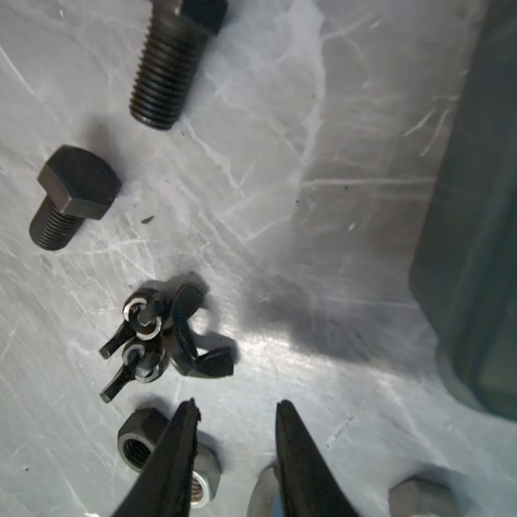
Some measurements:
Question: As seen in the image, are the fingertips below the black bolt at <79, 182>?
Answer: Yes.

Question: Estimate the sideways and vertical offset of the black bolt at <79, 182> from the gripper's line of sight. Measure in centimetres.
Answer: 5.2 centimetres to the left, 6.3 centimetres up.

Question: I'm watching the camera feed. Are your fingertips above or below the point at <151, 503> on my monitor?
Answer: Above.

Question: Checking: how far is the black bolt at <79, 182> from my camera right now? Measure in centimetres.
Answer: 10.0 centimetres.

